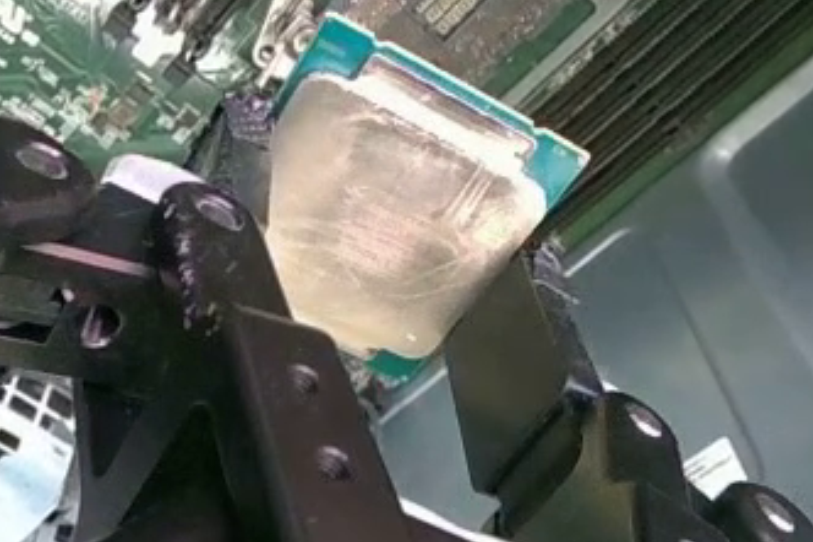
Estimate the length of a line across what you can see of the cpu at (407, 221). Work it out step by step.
Actual size ≈ 4.0 cm
Edges: (271, 144), (495, 270)
Apparent size = √((495 - 271)² + (270 - 144)²) = 257 px
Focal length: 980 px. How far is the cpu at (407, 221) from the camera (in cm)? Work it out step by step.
Depth = focal length × actual size / apparent size = 980 × 4.0 / 257 = 15.3 cm
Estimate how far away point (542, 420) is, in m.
0.127
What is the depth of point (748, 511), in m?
0.110
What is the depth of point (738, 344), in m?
0.246
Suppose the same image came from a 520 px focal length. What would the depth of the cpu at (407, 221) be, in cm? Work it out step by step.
Depth = focal length × actual size / apparent size = 520 × 4.0 / 257 = 8.1 cm
